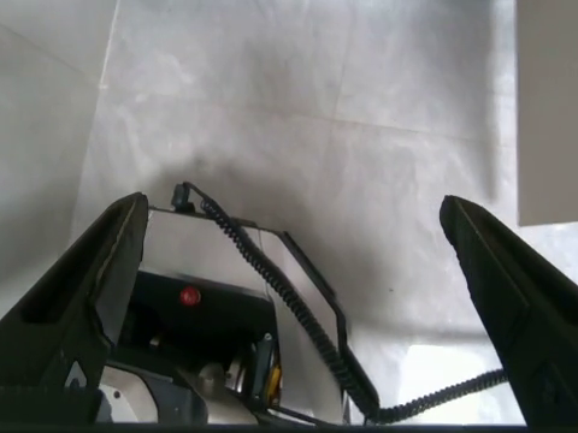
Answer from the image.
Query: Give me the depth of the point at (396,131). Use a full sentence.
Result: The estimated depth of the point at (396,131) from the camera is 77.2 cm.
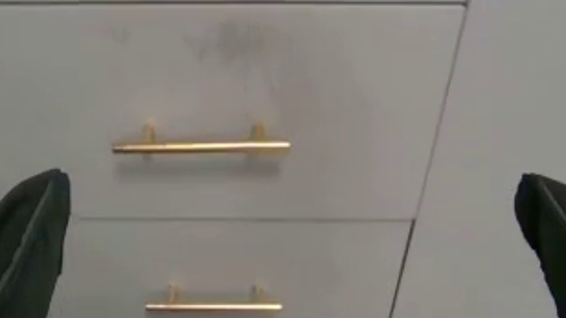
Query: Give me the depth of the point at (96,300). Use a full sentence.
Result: The estimated depth of the point at (96,300) from the camera is 68.1 cm.
